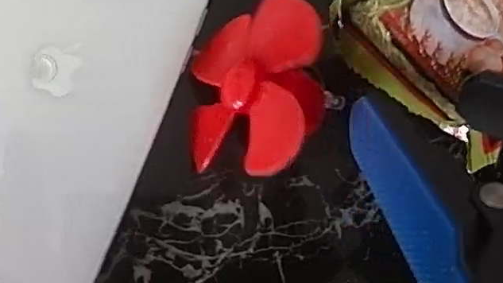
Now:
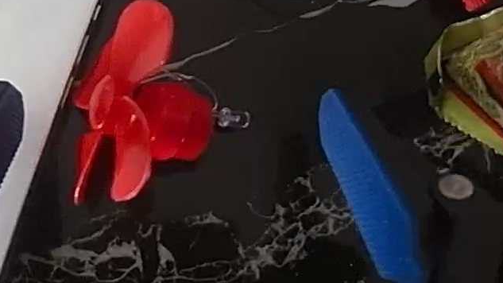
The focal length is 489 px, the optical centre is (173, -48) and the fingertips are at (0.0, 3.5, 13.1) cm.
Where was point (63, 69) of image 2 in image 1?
[185, 40]
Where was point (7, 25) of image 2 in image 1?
out of view
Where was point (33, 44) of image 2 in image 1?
[156, 13]
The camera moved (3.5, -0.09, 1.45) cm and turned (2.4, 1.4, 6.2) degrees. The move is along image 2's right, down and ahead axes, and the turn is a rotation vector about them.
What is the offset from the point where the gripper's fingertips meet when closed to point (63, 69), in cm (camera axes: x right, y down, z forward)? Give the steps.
Match in image 1: (185, 40)
Lens distortion: small
Without the rotation = (185, 40) rotated by (-2.4, -1.4, -6.2) degrees = (184, 60)
Shift in x = 184 - 63 = 121 px
Pixels from centre = 184 - 173 = 11 px
Depth = (focal length * move right - pixels from centre * move ahead) / shift = (489 * 3.5 - 11 * 1.45) / 121 = (1711.5 - 15.95) / 121 = 1695.55 / 121 = 14.0 cm
Right of the camera: about -3.3 cm
Down from the camera: about 3.5 cm
From the fingertips = (right, down, depth) - fingertips = (-3.3, 3.5, 14.0) - (0.0, 3.5, 13.1) = (-3.3, 0.0, 0.9) cm
Between the fingers? maybe
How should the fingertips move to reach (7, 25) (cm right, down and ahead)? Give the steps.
Match in image 1: out of view, so can't triangulate
Depth: about 14.3 cm
Right of the camera: about -5.1 cm
Down from the camera: about 2.2 cm
From the fingertips = (right, down, depth) - fingertips = (-5.1, 2.2, 14.3) - (0.0, 3.5, 13.1) = (-5.1, -1.3, 1.2) cm
Between the fingers? no
